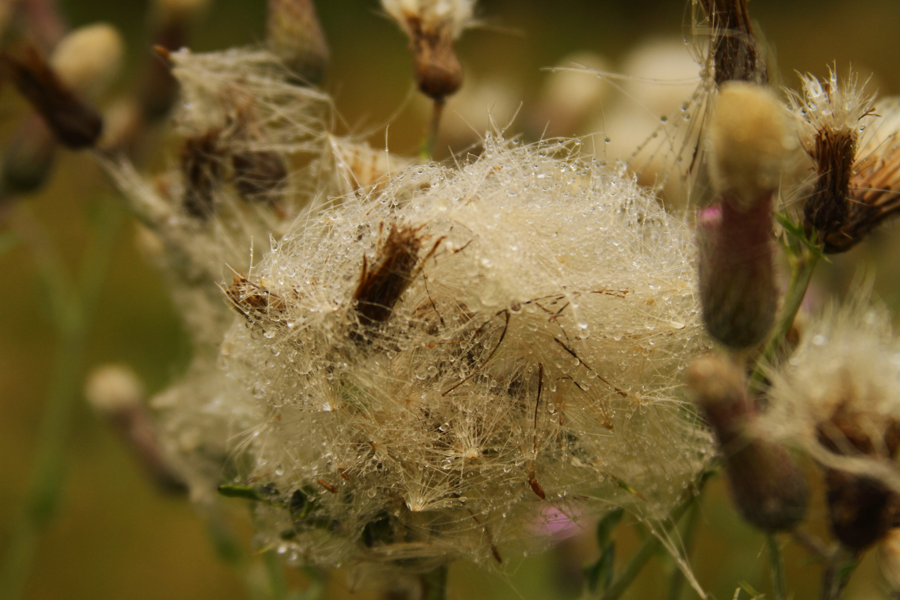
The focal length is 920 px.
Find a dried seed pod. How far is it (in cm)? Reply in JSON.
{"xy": [742, 215], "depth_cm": 7.0}
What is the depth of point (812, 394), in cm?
6.8
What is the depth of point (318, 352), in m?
0.076
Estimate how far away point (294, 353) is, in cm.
7.7
